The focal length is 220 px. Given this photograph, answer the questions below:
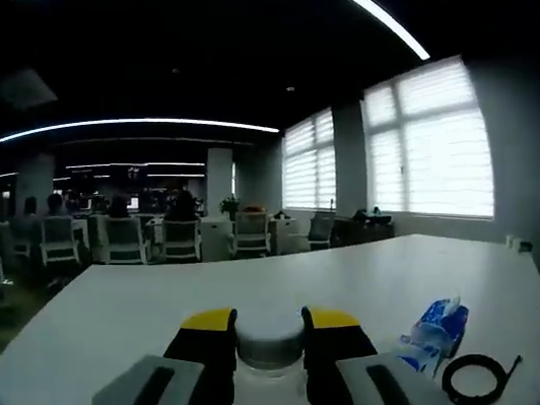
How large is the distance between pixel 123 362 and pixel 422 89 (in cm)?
305.0

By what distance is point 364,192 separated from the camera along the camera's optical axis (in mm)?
2695

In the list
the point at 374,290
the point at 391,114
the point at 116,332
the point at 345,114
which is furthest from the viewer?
the point at 345,114

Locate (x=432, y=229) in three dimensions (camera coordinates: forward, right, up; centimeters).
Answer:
(179.1, 172.5, -27.9)

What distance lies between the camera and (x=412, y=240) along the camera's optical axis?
1.286 m

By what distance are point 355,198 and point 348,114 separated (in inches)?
50.77

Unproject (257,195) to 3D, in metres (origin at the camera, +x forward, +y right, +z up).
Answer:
(5.250, -0.310, 0.172)

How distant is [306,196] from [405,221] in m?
2.098

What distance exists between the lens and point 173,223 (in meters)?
2.401

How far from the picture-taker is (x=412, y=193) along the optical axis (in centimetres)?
207.6

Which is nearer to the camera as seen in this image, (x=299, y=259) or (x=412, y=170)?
(x=299, y=259)

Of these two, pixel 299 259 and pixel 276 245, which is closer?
pixel 299 259

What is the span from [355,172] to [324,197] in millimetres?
837

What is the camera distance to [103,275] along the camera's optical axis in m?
0.605

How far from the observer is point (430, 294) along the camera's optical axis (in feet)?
1.518

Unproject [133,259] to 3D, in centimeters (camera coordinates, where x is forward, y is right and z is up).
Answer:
(201.7, -154.4, -62.8)

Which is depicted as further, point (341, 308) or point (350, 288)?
point (350, 288)

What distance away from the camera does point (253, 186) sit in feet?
17.417

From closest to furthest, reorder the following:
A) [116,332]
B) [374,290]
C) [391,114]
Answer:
[116,332], [374,290], [391,114]

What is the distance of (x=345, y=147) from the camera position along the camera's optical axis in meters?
3.016

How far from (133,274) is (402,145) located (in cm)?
277.4

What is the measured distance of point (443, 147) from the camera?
5.522 ft

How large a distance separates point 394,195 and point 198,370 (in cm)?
273.5
